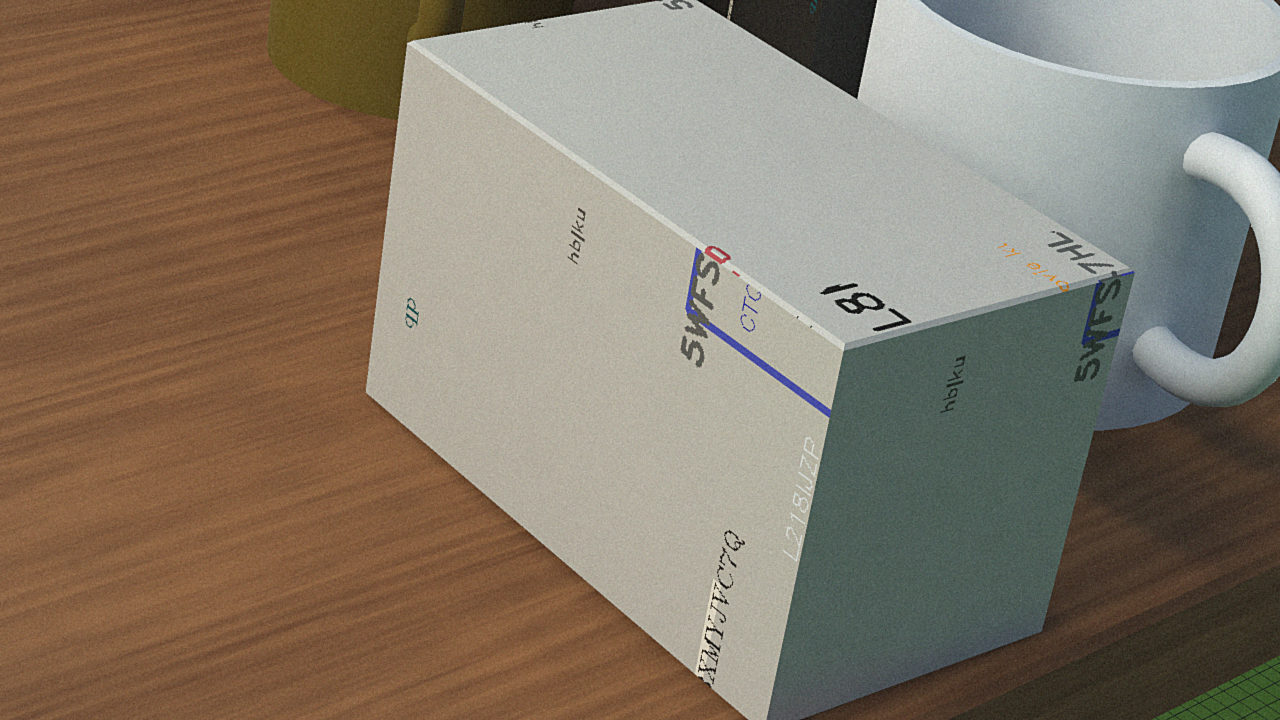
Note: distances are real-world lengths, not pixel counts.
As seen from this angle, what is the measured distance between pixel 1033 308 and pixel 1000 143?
0.10m

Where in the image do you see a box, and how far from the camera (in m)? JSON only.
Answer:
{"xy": [739, 348], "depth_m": 0.485}

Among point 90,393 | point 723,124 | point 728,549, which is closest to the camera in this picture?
point 728,549

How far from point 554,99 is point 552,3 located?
172 mm

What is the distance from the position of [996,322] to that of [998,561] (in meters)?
0.06

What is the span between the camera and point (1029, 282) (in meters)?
0.49

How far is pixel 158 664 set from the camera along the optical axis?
49.3 cm

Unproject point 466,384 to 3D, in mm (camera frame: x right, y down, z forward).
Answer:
(-33, 5, 551)

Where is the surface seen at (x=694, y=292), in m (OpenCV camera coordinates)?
(0.009, -0.011, 0.491)

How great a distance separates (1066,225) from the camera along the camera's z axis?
0.59m

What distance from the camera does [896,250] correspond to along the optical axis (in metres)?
0.50

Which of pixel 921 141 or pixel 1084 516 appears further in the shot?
pixel 1084 516

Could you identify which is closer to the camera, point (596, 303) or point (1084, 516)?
point (596, 303)

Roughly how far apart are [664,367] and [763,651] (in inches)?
2.02

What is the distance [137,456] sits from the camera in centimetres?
54.9

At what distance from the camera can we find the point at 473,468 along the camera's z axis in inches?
21.85

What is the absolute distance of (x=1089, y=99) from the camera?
574mm

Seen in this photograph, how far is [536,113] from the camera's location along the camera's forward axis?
1.717 ft
